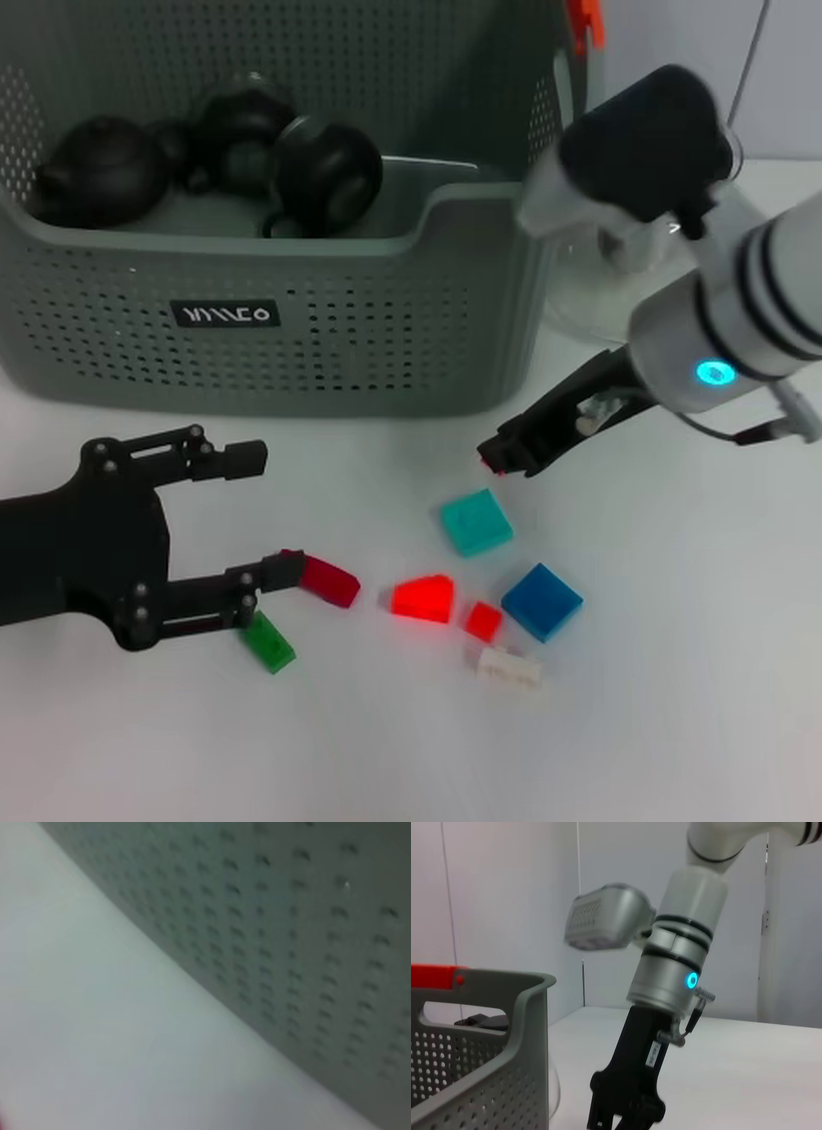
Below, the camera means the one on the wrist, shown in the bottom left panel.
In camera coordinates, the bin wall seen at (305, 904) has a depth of 141 millimeters.
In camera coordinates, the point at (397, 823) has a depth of 98 millimeters.
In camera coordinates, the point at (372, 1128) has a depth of 232 millimeters.
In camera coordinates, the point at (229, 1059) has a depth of 248 millimeters.
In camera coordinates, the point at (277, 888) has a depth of 144 millimeters.
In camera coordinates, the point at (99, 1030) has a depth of 260 millimeters.
